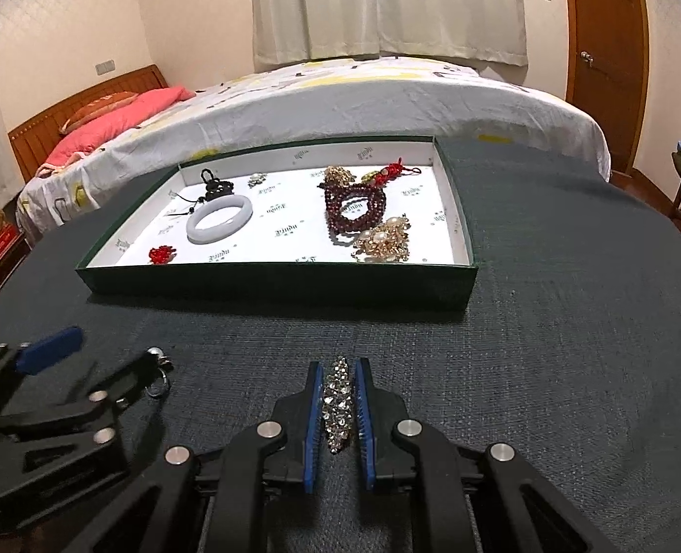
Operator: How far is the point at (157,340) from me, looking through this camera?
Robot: 176 mm
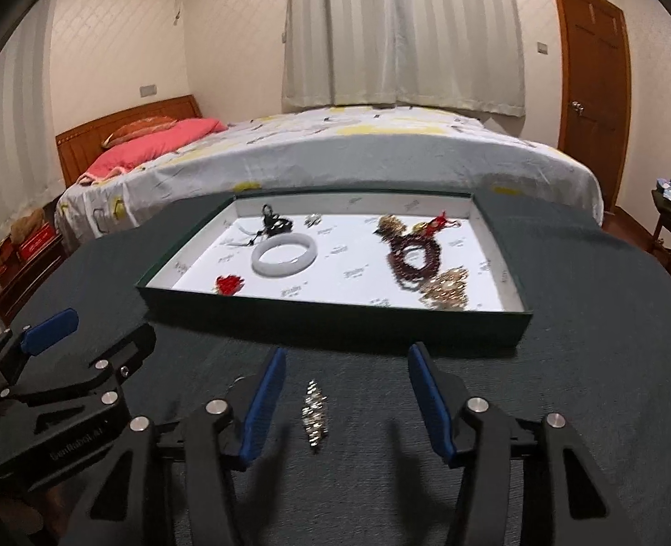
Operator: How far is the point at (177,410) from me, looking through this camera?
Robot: 151 mm
